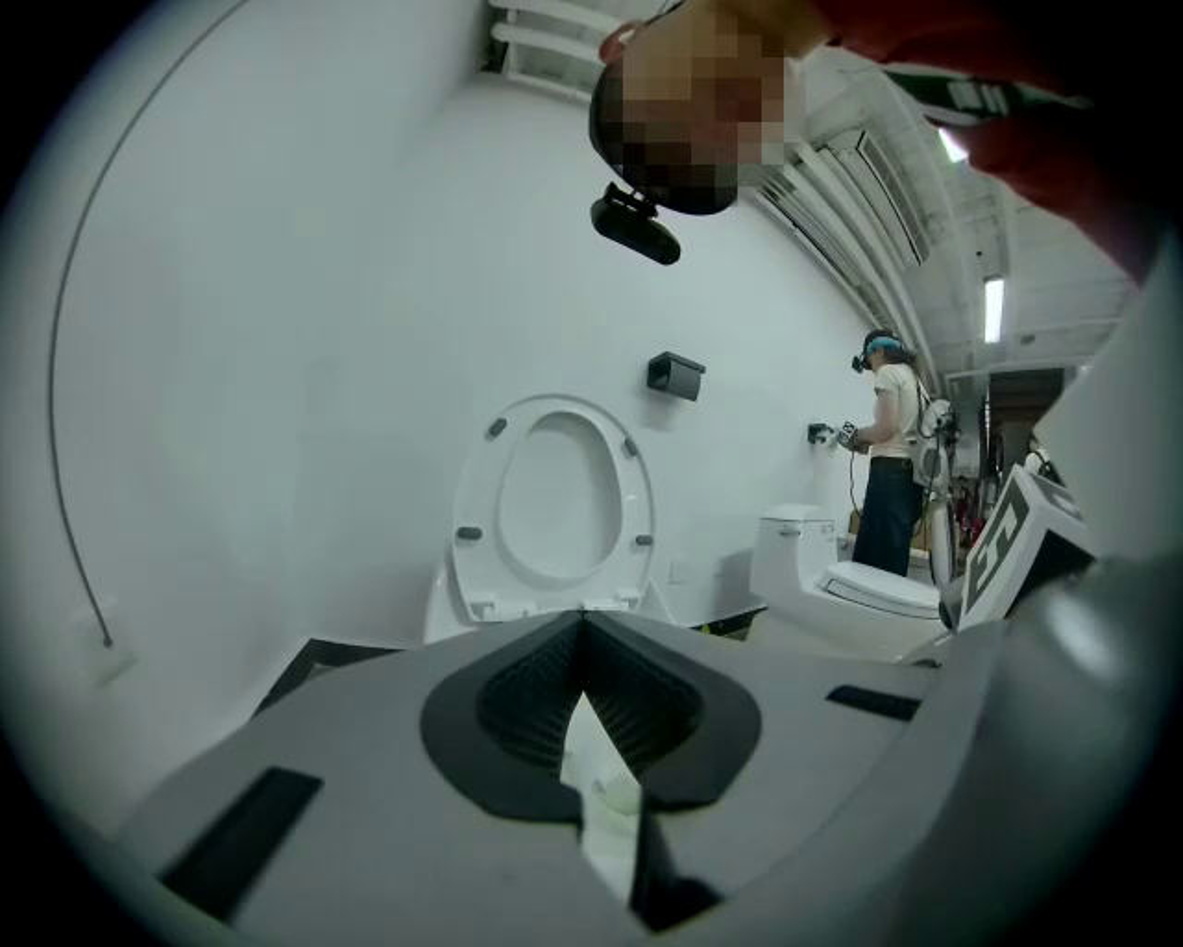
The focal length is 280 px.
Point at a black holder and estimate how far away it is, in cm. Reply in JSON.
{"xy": [675, 376], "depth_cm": 78.9}
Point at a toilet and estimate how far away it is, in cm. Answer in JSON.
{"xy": [551, 515], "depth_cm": 48.1}
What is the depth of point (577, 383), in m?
0.783
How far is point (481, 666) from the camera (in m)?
0.065
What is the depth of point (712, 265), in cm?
95.9
